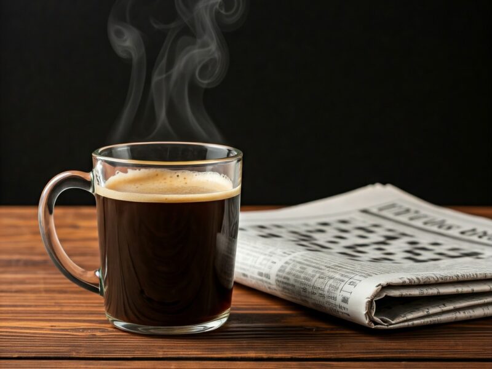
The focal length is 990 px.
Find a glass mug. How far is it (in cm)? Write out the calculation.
Location: (157, 232)
Opposite edges: (142, 144), (173, 332)
Span in the image = √((173 - 142)² + (332 - 144)²) = 191 px
Real span ≈ 10.3 cm
Distance = focal length × real span / span in the image = 990 × 10.3 / 191 = 53.4 cm
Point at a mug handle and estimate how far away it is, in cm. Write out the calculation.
Location: (51, 232)
Opposite edges: (57, 175), (75, 283)
Span in the image = √((75 - 57)² + (283 - 175)²) = 109 px
Real span ≈ 6.2 cm
Distance = focal length × real span / span in the image = 990 × 6.2 / 109 = 56.3 cm
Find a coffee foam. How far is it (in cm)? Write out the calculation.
Location: (168, 186)
Opposite edges: (96, 186), (239, 187)
Span in the image = √((239 - 96)² + (187 - 186)²) = 143 px
Real span ≈ 7.7 cm
Distance = focal length × real span / span in the image = 990 × 7.7 / 143 = 53.3 cm
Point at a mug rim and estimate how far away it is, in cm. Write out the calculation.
Location: (218, 160)
Opposite edges: (92, 153), (241, 154)
Span in the image = √((241 - 92)² + (154 - 153)²) = 149 px
Real span ≈ 8.2 cm
Distance = focal length × real span / span in the image = 990 × 8.2 / 149 = 54.5 cm
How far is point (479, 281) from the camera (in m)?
0.567
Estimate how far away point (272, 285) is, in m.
0.588
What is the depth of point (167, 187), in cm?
54.0
